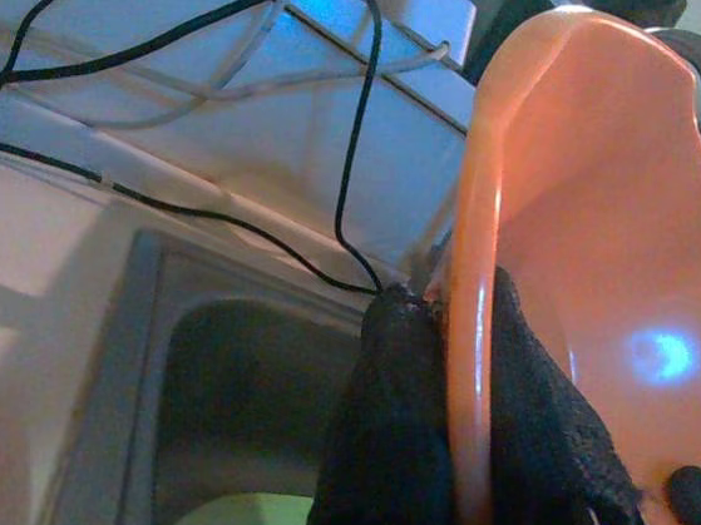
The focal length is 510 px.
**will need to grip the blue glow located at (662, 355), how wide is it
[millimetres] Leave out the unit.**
26

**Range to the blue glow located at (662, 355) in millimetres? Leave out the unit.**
196

